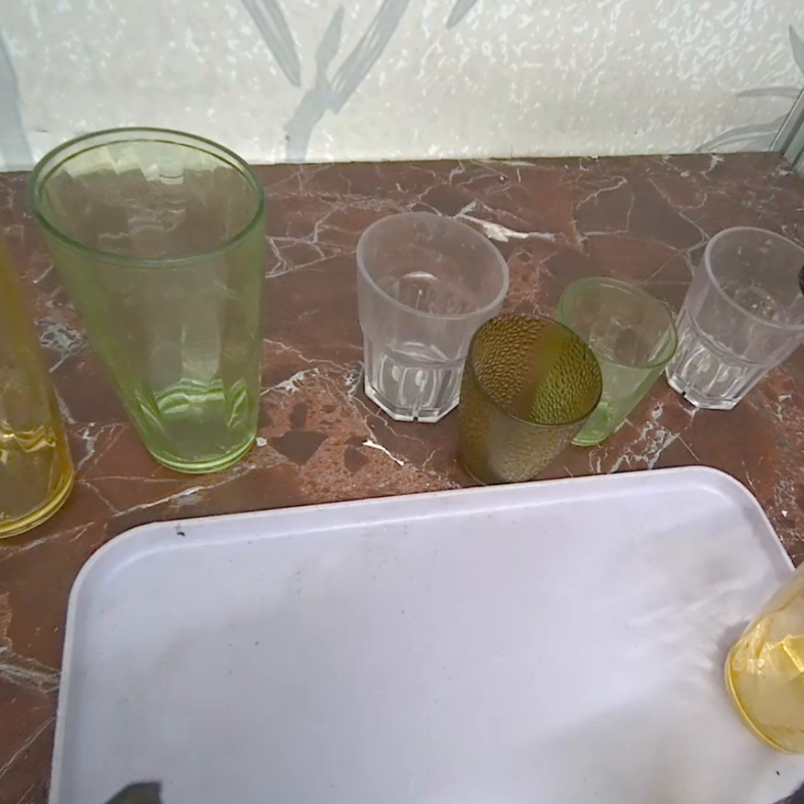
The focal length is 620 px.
[request] Which side edge of the image is the tall pale-green tumbler close to, left or right?
[reply] Left.
[request] To drag the tall pale-green tumbler toward the middle of the image, which side of it do you hold, right or left?
[reply] Right.
